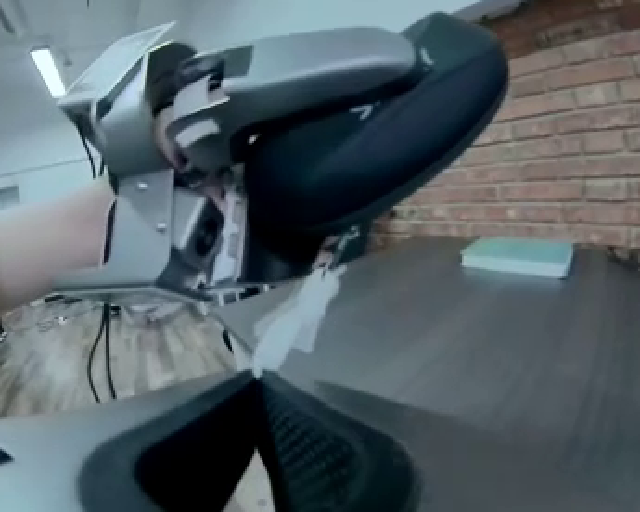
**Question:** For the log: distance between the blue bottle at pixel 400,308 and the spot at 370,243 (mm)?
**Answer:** This image doesn't seem to have a blue bottle in it.

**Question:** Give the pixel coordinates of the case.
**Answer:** 381,138

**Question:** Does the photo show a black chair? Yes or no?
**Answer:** no

